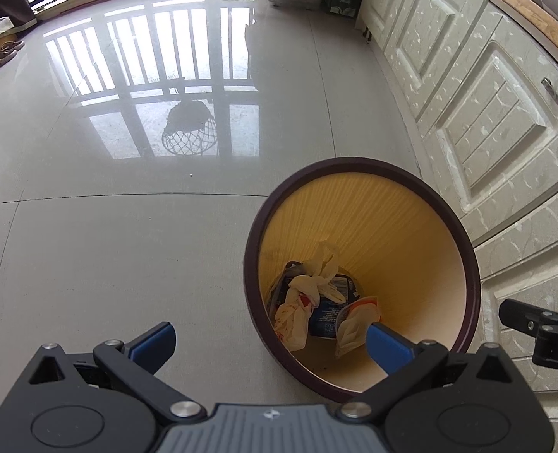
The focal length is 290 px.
> camera to the glossy tiled floor at (116, 246) distance pls
Answer in a sentence.
The glossy tiled floor at (116, 246) appears at a camera distance of 508 millimetres.
> what's the gap in depth from the trash at (318, 308) to the surface at (113, 137)
Answer in a sentence.
In this image, the surface at (113, 137) is behind the trash at (318, 308) by roughly 197 millimetres.
> Out of the bin at (472, 269) and the surface at (293, 168), which is closer in? Answer in a sentence.
Between the bin at (472, 269) and the surface at (293, 168), the one more in the foreground is the bin at (472, 269).
